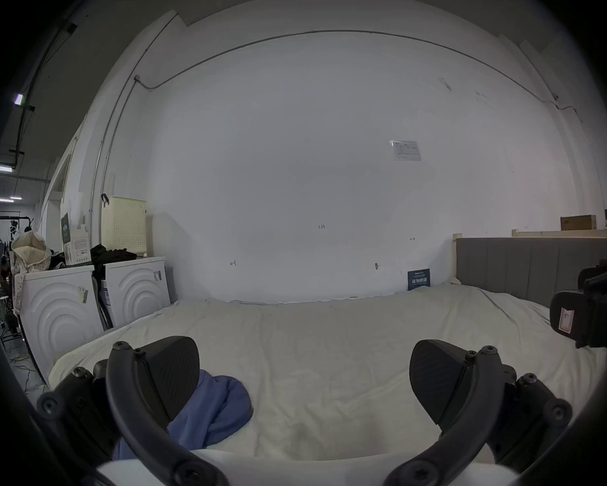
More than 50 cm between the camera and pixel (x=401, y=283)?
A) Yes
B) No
A
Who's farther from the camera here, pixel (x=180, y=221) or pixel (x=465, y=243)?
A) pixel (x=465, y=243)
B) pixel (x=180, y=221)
B
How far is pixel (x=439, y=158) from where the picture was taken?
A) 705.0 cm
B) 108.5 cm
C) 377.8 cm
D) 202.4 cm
B
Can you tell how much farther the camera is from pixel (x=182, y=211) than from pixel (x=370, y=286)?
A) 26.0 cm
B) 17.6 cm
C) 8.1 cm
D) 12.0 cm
B
